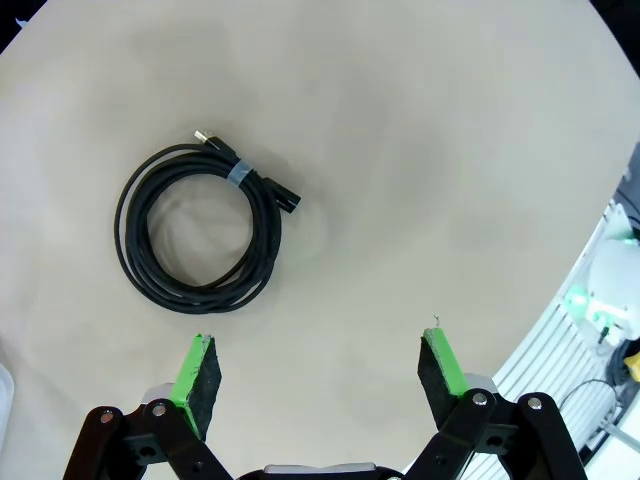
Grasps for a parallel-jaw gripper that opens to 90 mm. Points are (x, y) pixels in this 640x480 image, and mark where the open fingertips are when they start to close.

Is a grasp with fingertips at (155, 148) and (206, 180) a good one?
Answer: No

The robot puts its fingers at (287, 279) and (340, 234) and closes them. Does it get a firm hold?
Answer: No

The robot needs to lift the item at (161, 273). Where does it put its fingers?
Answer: [[173, 134], [187, 194]]

